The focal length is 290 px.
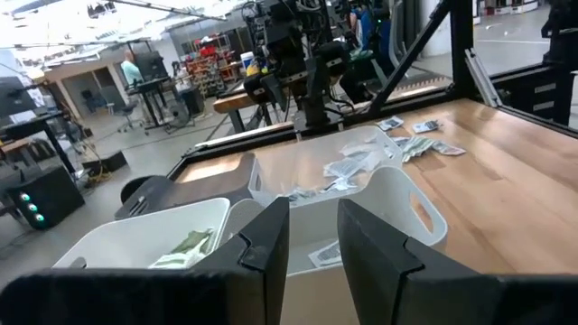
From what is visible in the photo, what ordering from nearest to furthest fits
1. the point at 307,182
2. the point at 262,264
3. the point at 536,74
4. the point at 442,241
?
the point at 262,264, the point at 442,241, the point at 307,182, the point at 536,74

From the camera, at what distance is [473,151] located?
0.475 meters

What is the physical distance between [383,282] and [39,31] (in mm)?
5487

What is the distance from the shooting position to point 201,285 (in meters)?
0.034

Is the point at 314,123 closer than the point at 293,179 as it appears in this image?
No

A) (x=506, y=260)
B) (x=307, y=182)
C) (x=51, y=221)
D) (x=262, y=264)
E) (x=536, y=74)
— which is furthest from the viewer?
(x=51, y=221)

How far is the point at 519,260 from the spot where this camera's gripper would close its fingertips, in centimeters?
26.5

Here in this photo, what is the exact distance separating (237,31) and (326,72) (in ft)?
14.834

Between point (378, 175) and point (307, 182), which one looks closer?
point (378, 175)

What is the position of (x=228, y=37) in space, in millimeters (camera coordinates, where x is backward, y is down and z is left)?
(-4531, -1993, 972)

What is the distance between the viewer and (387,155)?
1.775ft

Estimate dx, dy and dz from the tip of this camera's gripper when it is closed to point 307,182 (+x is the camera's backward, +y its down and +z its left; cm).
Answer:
(-42.4, 1.2, -1.9)

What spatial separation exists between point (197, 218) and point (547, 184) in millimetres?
440

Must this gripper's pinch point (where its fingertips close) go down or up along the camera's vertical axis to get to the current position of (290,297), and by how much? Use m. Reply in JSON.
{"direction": "down", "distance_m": 0.086}

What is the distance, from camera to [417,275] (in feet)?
0.187

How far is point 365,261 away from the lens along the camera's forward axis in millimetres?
78

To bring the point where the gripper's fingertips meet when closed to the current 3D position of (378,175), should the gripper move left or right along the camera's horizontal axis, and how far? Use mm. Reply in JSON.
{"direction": "right", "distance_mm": 95}

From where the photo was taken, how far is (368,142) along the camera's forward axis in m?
0.625

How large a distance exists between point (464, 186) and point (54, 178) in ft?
12.863

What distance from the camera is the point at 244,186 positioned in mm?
472

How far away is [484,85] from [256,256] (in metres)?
0.764

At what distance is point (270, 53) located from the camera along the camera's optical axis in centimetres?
52.9

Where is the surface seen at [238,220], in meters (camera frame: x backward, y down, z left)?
(-0.337, 0.064, 0.061)

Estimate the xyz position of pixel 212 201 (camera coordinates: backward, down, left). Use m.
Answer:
(-0.381, 0.047, 0.102)

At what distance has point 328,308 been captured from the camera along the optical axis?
0.236 metres

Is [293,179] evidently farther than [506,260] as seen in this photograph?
Yes

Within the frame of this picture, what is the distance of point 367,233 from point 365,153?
1.690ft
